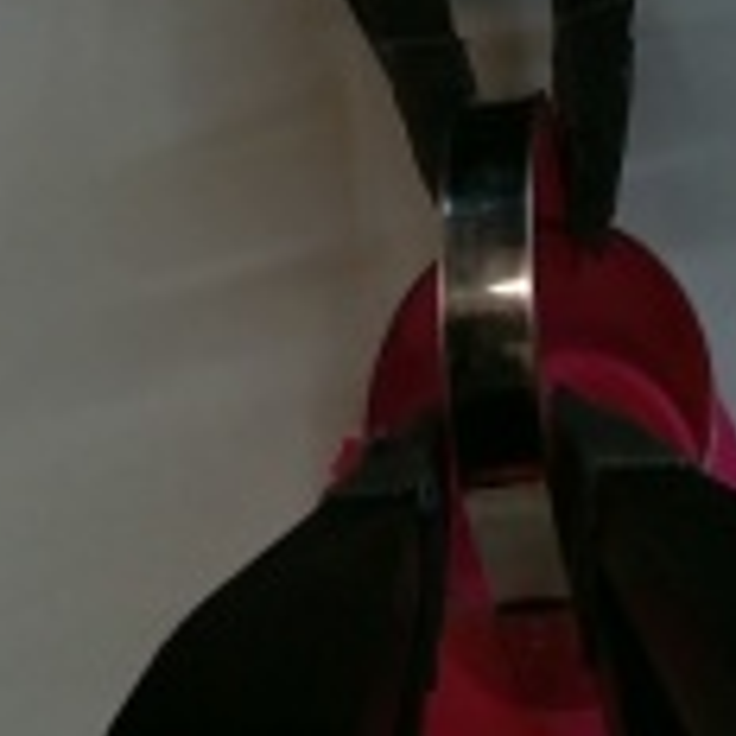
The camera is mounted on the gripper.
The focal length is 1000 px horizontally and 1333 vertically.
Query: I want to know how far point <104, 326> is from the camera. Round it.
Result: 0.24 metres
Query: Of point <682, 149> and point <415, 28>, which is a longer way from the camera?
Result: Point <682, 149>
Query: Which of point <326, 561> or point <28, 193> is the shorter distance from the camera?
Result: Point <326, 561>
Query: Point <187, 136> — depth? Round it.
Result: 0.26 metres
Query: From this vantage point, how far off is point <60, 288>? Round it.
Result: 0.25 metres
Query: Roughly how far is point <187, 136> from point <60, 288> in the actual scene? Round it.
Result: 0.04 metres
